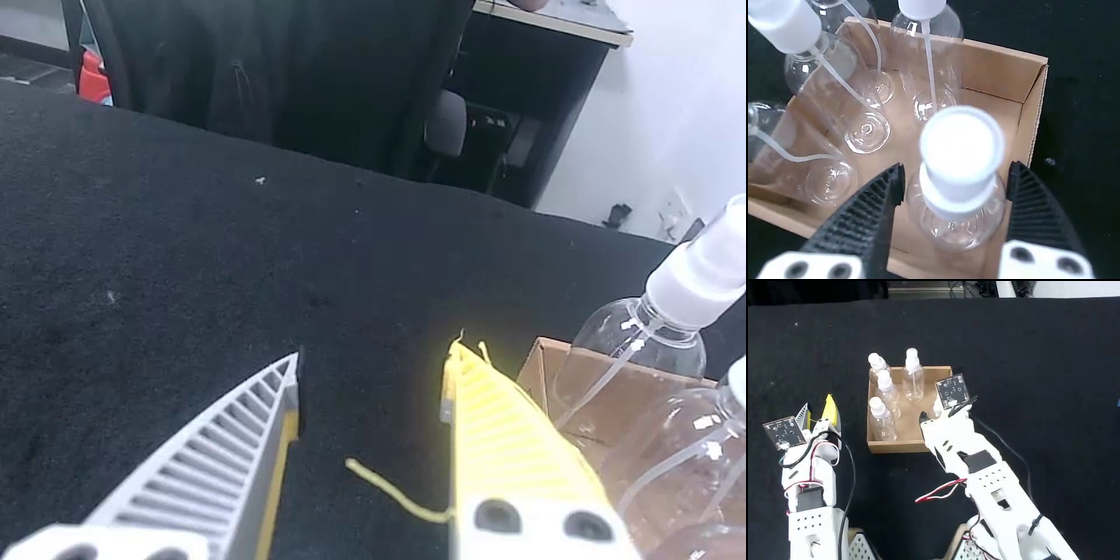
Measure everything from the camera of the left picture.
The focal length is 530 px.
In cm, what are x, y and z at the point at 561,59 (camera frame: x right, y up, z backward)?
(58.9, 62.3, -155.5)

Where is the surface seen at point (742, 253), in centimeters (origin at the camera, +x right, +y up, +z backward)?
(10.4, 0.5, -14.4)

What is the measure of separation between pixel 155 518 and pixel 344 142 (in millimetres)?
675

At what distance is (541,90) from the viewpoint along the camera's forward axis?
1.619 meters

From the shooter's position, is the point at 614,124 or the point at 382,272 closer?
the point at 382,272

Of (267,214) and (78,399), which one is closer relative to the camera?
(78,399)

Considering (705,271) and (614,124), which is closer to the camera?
(705,271)

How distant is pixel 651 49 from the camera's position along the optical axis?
1540 mm

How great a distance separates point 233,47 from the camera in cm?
62.7

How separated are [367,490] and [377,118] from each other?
1.714 feet

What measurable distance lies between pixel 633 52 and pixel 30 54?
2.072 meters

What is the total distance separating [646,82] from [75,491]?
179.5cm

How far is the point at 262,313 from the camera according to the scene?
0.365m

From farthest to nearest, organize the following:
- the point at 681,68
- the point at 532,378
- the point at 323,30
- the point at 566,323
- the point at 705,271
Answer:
the point at 681,68, the point at 323,30, the point at 566,323, the point at 532,378, the point at 705,271

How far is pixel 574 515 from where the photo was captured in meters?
0.077

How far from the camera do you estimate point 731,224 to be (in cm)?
14.3

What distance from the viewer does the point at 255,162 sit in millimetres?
524

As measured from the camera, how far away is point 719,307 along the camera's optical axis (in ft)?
0.505

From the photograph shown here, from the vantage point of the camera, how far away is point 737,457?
153 millimetres

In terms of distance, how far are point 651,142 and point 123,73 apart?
1.589 meters

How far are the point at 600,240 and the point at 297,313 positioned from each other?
32.5 cm

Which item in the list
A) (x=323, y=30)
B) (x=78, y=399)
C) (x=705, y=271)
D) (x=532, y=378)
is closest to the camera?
(x=705, y=271)

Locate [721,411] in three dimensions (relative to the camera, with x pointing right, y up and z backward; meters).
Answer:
(0.105, -0.041, -0.155)
